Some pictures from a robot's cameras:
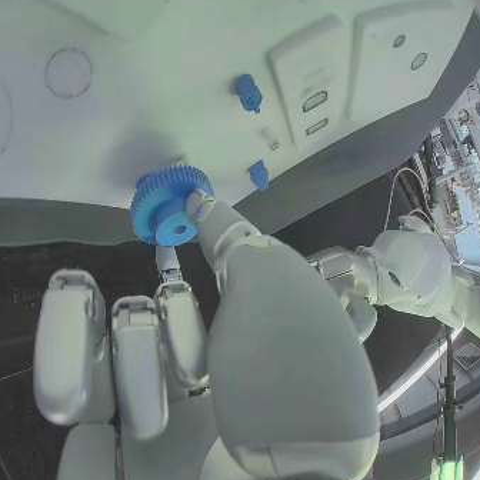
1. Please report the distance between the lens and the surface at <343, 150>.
27.6 centimetres.
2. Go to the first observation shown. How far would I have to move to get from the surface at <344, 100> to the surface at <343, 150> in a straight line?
13.1 centimetres.
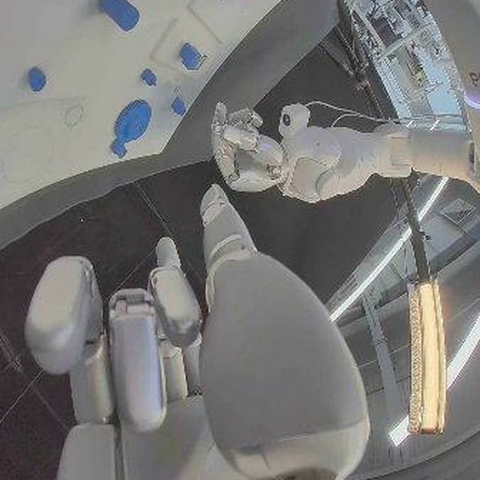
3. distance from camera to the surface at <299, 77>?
66.5 centimetres.
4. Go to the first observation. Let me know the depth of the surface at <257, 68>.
11.0 centimetres.
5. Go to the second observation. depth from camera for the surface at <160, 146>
39.3 centimetres.
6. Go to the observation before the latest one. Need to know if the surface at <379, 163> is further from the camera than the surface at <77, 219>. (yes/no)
Yes.
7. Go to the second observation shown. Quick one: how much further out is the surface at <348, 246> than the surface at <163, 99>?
85.8 centimetres.
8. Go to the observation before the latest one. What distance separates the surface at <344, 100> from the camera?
16.0 centimetres.
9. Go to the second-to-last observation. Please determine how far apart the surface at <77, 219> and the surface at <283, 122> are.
20.4 centimetres.
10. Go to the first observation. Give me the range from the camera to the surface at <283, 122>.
16.9 centimetres.
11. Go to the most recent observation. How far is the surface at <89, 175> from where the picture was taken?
24.4 centimetres.
